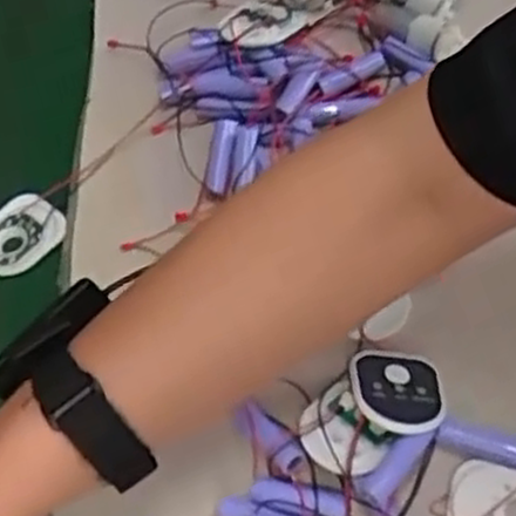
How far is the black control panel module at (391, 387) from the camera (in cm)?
48.6
